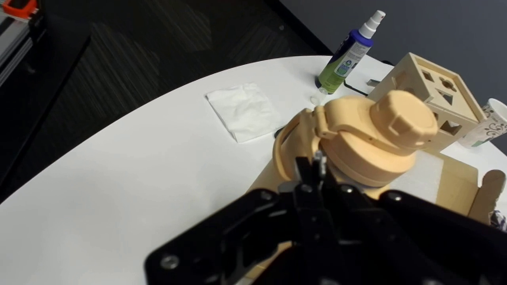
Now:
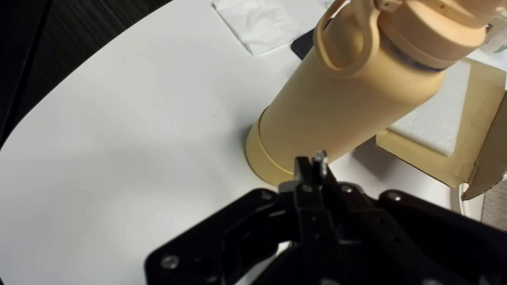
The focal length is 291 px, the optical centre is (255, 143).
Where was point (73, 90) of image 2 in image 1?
[62, 172]
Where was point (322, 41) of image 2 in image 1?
[279, 154]
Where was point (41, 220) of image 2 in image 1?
out of view
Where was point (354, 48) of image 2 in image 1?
hidden
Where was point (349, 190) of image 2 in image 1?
on the gripper
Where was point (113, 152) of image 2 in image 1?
[86, 235]
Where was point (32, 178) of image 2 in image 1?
[0, 260]
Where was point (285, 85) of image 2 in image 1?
[254, 182]
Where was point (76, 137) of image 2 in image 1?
[54, 219]
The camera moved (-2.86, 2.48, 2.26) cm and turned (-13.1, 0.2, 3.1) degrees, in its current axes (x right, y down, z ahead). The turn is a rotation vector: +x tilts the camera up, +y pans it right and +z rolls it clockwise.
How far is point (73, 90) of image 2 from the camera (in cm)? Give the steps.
In image 1: (62, 172)
Lens distortion: small
With the camera's turn undone = (62, 172) rotated by (13.1, -0.2, -3.1) degrees = (61, 116)
Disparity in y = 116 - 90 = 26 px
Pixels from centre = 116 - 143 = -27 px
Depth = (focal length * move down - pixels from centre * move ahead) / disparity = (291 * 2.48 - (-27) * 2.26) / 26 = (721.68 - (-61.02)) / 26 = 782.7 / 26 = 30.1 cm
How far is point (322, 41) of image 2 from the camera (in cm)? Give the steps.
In image 1: (279, 154)
Lens distortion: small
With the camera's turn undone = (279, 154) rotated by (13.1, -0.2, -3.1) degrees = (277, 85)
Disparity in x = 277 - 322 = -45 px
Pixels from centre = 277 - 255 = 22 px
Depth = (focal length * move right - pixels from centre * move ahead) / disparity = (291 * (-2.86) - 22 * 2.26) / (-45) = (-832.26 - 49.72) / (-45) = -881.98 / (-45) = 19.6 cm
